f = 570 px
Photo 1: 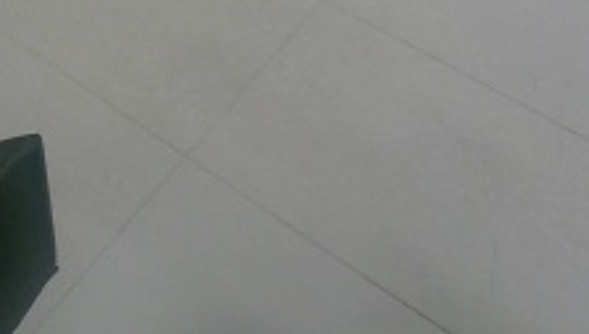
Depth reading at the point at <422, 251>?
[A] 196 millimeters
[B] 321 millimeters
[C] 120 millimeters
A
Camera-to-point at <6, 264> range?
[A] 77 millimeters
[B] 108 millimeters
A
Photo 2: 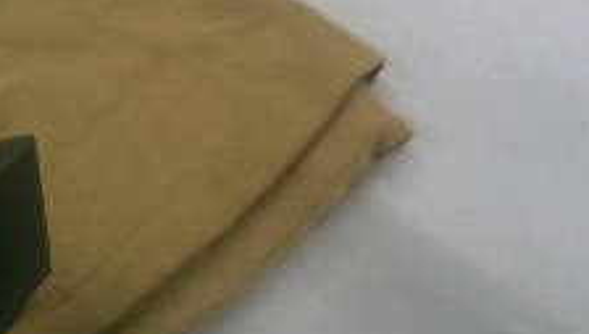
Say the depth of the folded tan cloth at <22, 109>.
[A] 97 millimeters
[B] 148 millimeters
B
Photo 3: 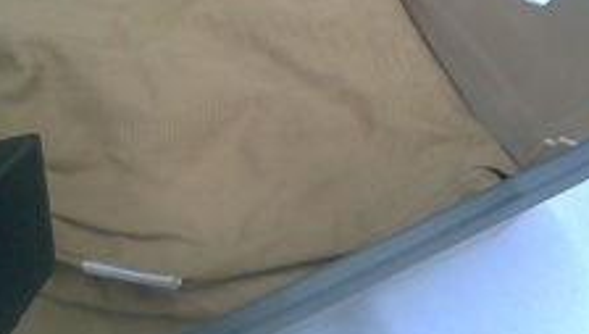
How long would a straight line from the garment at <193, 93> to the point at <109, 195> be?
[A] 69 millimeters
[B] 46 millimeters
B
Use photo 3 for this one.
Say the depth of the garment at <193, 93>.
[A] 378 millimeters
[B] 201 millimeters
B
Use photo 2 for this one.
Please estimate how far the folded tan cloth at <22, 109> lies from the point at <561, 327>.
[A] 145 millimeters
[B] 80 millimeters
A
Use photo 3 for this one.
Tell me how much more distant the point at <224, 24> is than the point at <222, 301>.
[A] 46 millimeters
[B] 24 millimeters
A
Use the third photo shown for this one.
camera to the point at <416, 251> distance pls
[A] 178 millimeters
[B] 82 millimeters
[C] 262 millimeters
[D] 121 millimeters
D
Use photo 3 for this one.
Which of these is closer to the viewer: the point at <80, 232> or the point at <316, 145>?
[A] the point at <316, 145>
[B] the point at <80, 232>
B
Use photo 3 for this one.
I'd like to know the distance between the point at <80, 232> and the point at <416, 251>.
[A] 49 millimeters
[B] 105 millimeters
B
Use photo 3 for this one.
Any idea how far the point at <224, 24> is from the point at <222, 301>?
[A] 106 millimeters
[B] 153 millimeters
A
